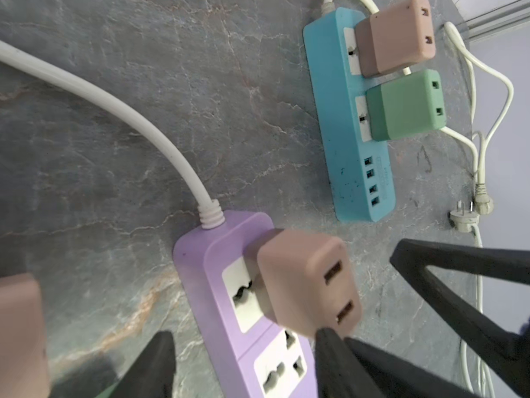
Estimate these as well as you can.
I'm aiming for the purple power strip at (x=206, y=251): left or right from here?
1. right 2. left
2

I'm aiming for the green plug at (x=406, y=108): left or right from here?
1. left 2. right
2

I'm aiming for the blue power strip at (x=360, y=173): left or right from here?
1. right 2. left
1

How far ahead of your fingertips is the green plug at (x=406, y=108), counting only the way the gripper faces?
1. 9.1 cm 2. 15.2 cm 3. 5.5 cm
2

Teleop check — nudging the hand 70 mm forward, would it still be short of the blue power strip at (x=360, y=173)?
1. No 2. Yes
2

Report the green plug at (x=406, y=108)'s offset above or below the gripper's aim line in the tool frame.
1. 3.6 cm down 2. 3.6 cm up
2

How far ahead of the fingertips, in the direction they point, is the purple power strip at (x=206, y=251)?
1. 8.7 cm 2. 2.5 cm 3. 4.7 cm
3

